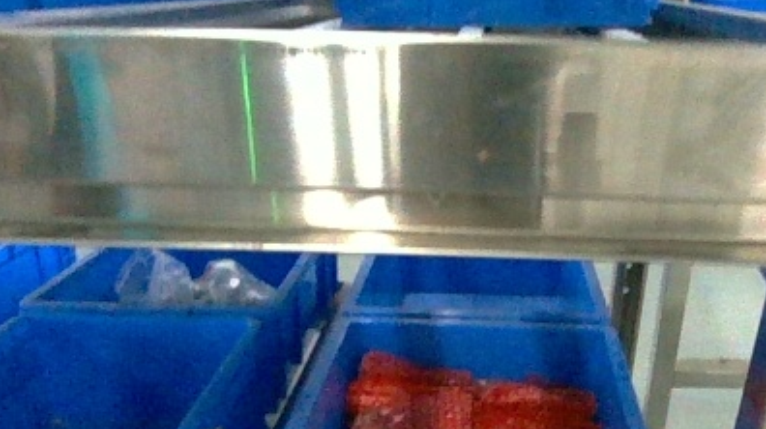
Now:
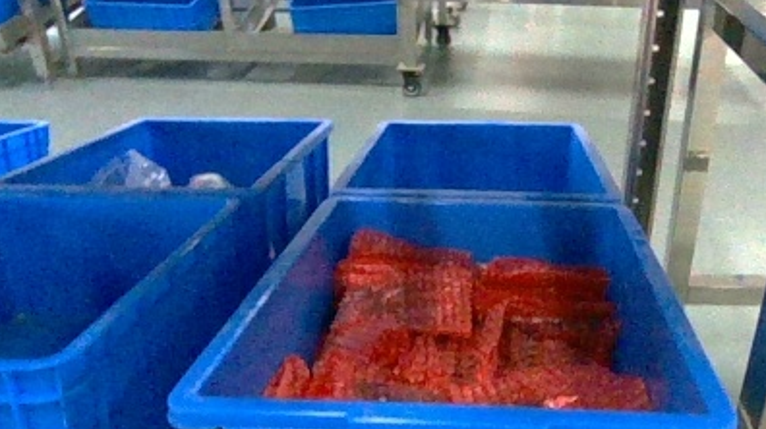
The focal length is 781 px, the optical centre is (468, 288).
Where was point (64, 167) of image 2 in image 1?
[94, 267]
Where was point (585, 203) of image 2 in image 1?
[575, 325]
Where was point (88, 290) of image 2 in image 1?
[119, 398]
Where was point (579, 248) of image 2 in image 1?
[569, 368]
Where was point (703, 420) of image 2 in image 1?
out of view
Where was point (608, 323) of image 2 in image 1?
out of view
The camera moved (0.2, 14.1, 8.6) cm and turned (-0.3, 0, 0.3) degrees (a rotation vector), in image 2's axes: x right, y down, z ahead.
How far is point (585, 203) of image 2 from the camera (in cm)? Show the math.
In image 1: (575, 325)
Lens distortion: small
Corrected for the turn = (575, 325) rotated by (0.3, 0, -0.3) degrees = (575, 320)
Disparity in y = 320 − 203 = 117 px
Pixels from centre = 320 − 288 = 32 px
Depth = (focal length × move down − pixels from centre × move ahead) / disparity = (781 × 14.1 − 32 × 8.6) / 117 = (11012.1 − 275.2) / 117 = 10736.9 / 117 = 91.8 cm
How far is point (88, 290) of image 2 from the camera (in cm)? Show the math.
In image 1: (119, 398)
Lens distortion: small
Corrected for the turn = (119, 398) rotated by (0.3, 0, -0.3) degrees = (120, 396)
Disparity in y = 396 − 290 = 106 px
Pixels from centre = 396 − 288 = 108 px
Depth = (focal length × move down − pixels from centre × move ahead) / disparity = (781 × 14.1 − 108 × 8.6) / 106 = (11012.1 − 928.8) / 106 = 10083.3 / 106 = 95.1 cm
